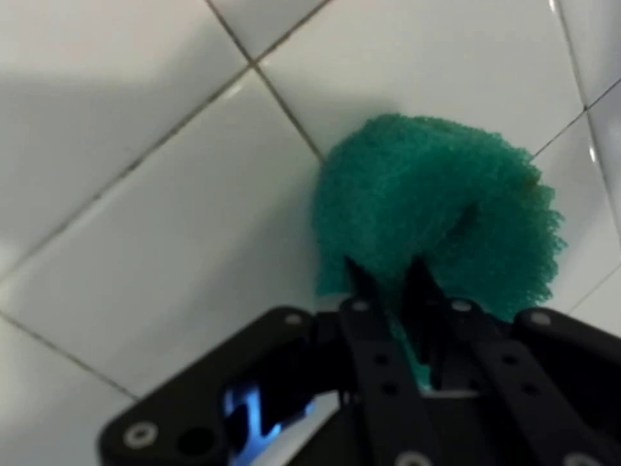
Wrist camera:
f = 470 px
1. Which of point (x=304, y=439) and point (x=468, y=210) is at the front, depth-wise?
A) point (x=468, y=210)
B) point (x=304, y=439)
A
2. Tell which is farther away: point (x=109, y=183) or point (x=456, y=290).
A) point (x=456, y=290)
B) point (x=109, y=183)
A
3. Need depth of point (x=106, y=239) from the camera.
A) 15.3cm
B) 9.4cm
A
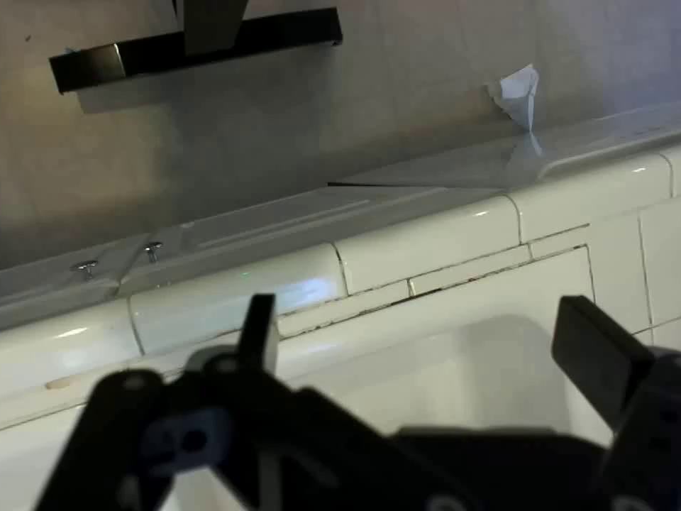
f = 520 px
4. Which of point (x=347, y=121) and point (x=157, y=338) is at the front, depth-wise?
A) point (x=347, y=121)
B) point (x=157, y=338)
B
5. Tell which is farther away: point (x=59, y=469) or point (x=302, y=111).
A) point (x=59, y=469)
B) point (x=302, y=111)
B
6. Need depth of point (x=631, y=165) from the camera.
A) 47.0cm
B) 92.1cm
A
